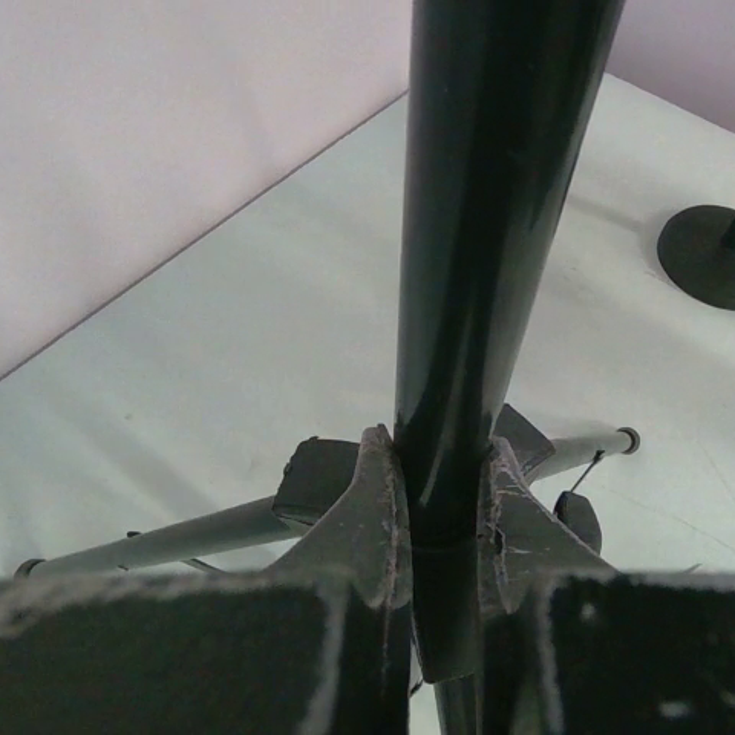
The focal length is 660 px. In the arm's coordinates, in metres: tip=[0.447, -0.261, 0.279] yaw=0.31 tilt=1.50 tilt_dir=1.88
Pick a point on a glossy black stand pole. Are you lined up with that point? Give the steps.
Glossy black stand pole: pixel (486, 230)
Spot straight below the gripper: (417, 675)
Gap right in the image: about -0.004 m
Gap up in the image: about -0.020 m (measured parallel to the ground, though from here the point appears above the landing spot)
Image right, in the arm's axes = (cos(yaw), sin(yaw)) = (cos(0.31), sin(0.31)) = (0.952, 0.305)
Image up, in the arm's axes = (-sin(yaw), cos(yaw)) = (-0.305, 0.952)
Move = gap right * image right + gap up * image up = -0.004 * (0.952, 0.305) + (-0.020) * (-0.305, 0.952) = (0.002, -0.020) m
Target = tip + move = (0.447, -0.261) + (0.002, -0.020) = (0.449, -0.281) m
Distance to move = sqrt(0.002^2 + (-0.020)^2) = 0.02010 m
Lined up (within 0.02 m)? 0.02010 >= 0.02, so no
